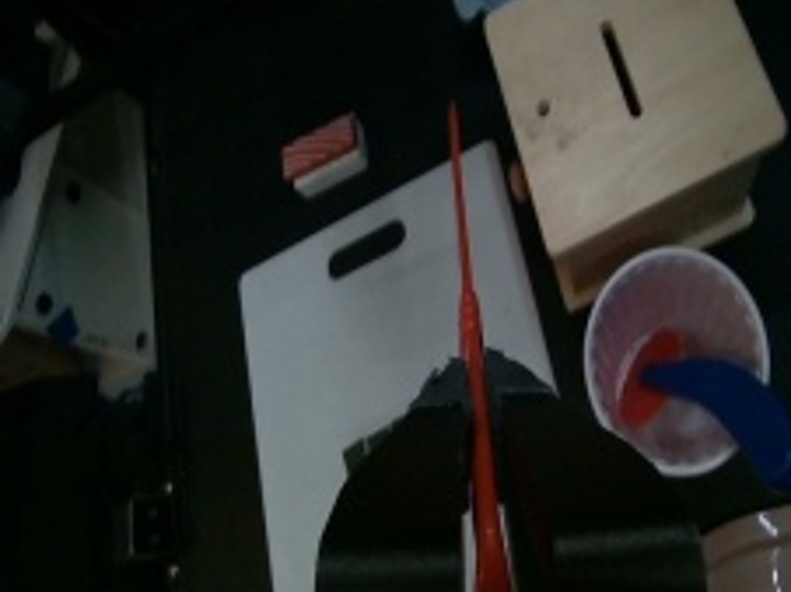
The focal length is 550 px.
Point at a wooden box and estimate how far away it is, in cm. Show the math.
Location: (642, 106)
Endpoints: (518, 150), (752, 49)
Span in the image = √((752 − 518)² + (150 − 49)²) = 255 px
Actual span ≈ 16.4 cm
Depth = focal length × actual span ÷ span in the image = 550 × 16.4 ÷ 255 = 35.4 cm
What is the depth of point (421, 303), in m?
0.485
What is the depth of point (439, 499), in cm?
8.2
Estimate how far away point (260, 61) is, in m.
0.616
